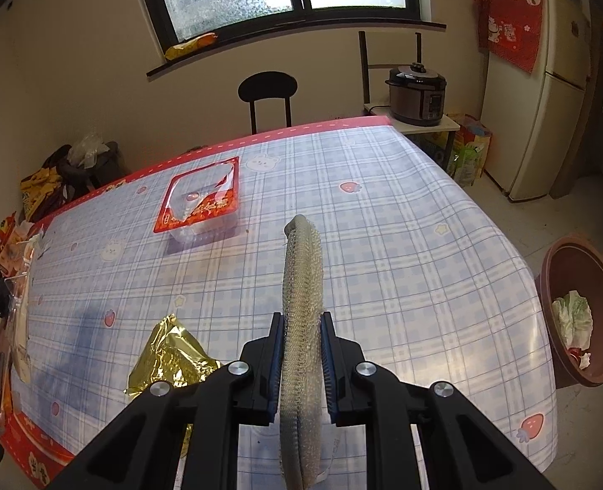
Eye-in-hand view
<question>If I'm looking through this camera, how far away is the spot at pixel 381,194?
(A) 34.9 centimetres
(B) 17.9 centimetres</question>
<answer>A</answer>
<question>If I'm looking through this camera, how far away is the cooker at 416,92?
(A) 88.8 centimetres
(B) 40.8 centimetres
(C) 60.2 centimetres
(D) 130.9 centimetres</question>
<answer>A</answer>
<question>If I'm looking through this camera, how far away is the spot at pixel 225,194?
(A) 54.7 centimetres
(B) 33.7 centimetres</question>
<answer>B</answer>
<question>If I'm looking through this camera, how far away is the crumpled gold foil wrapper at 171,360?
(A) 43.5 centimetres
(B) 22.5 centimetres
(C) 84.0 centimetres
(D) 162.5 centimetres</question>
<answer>B</answer>
